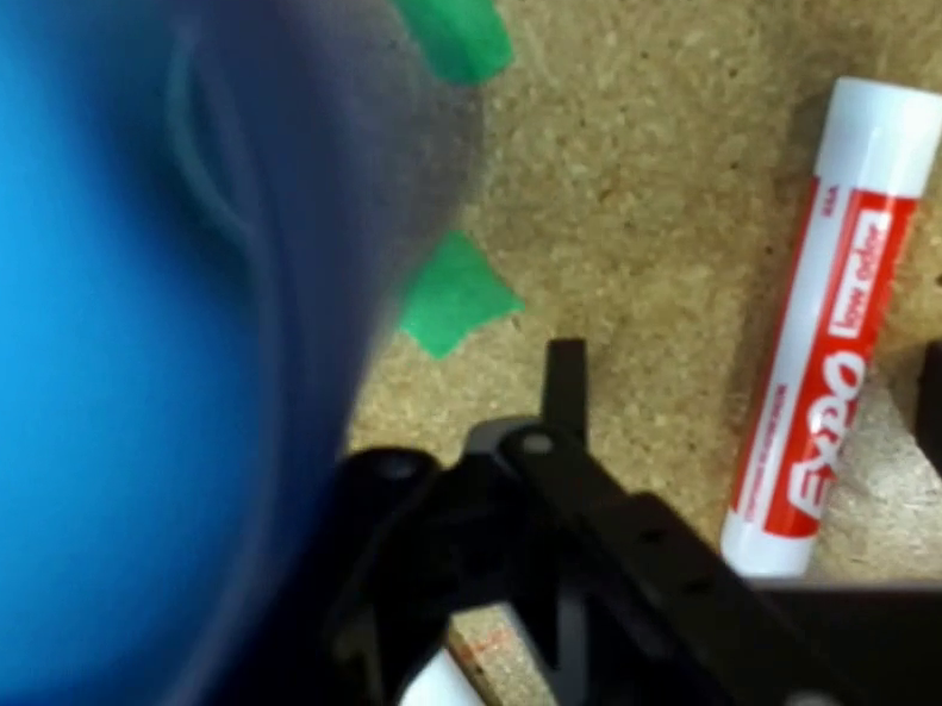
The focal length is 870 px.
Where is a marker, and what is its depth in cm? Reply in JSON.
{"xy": [834, 325], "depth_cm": 14.5}
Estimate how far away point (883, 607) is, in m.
0.09
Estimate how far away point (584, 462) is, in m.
0.12
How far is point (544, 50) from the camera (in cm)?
15.5
